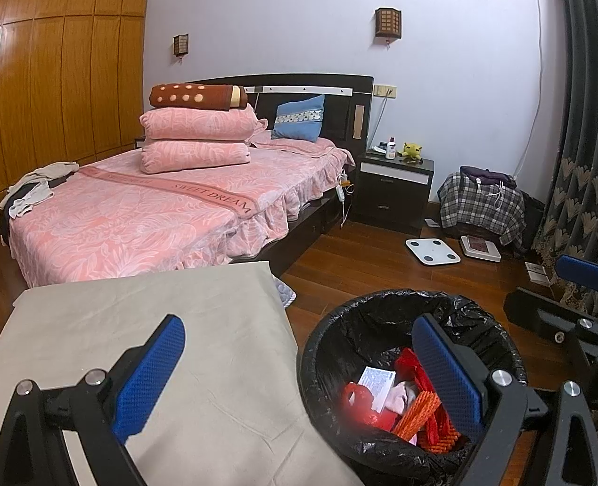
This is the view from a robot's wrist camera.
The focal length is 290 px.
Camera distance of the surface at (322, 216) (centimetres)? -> 167.7 centimetres
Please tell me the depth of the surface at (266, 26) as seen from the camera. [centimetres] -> 203.2 centimetres
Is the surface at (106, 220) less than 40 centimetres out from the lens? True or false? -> false
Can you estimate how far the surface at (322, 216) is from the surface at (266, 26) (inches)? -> 72.6 inches
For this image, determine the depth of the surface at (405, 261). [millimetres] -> 1594 millimetres
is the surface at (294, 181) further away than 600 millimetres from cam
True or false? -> true
